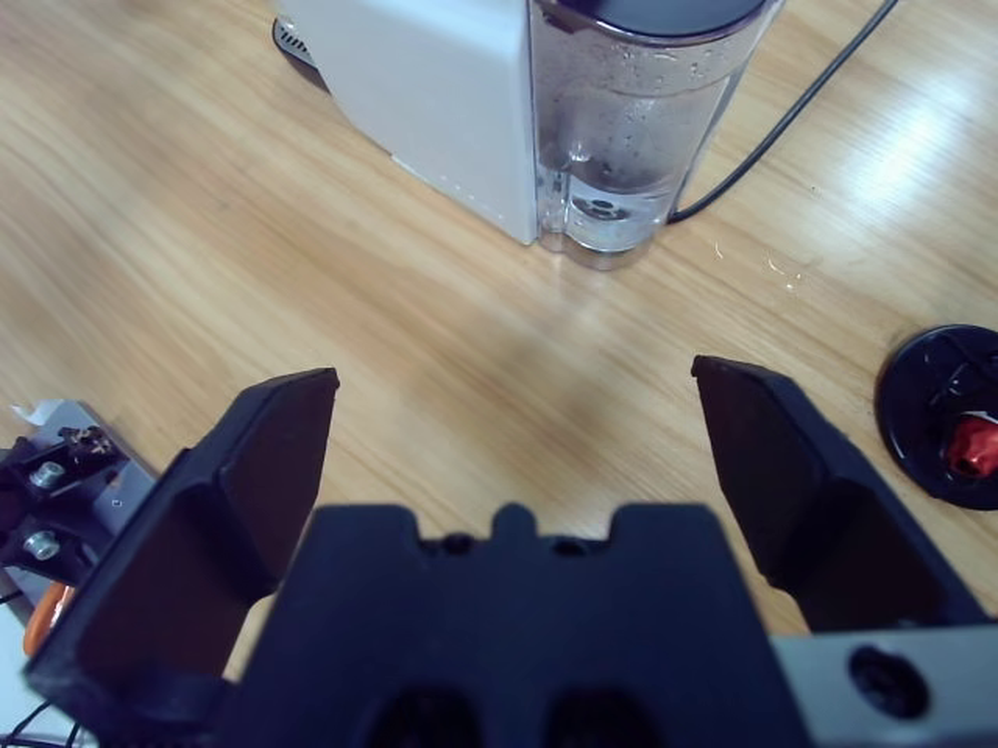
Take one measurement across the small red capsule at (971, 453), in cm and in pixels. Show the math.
Actual size ≈ 3.0 cm
Endpoints: (971, 418), (971, 476)
Apparent size = 476 − 418 = 58 px
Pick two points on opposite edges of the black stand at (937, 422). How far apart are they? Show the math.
Actual size ≈ 10.0 cm
Endpoints: (937, 329), (937, 497)
Apparent size = 497 − 329 = 168 px
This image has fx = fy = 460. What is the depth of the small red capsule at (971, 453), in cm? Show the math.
Depth = focal length × actual size ÷ apparent size = 460 × 3.0 ÷ 58 = 23.8 cm
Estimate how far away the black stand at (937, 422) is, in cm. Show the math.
Depth = focal length × actual size ÷ apparent size = 460 × 10.0 ÷ 168 = 27.4 cm
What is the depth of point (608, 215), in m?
0.249
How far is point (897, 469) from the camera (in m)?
0.270
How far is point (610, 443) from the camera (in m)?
0.286
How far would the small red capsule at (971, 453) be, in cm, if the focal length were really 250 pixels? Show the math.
Depth = focal length × actual size ÷ apparent size = 250 × 3.0 ÷ 58 = 12.9 cm
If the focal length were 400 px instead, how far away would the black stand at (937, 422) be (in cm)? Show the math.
Depth = focal length × actual size ÷ apparent size = 400 × 10.0 ÷ 168 = 23.8 cm
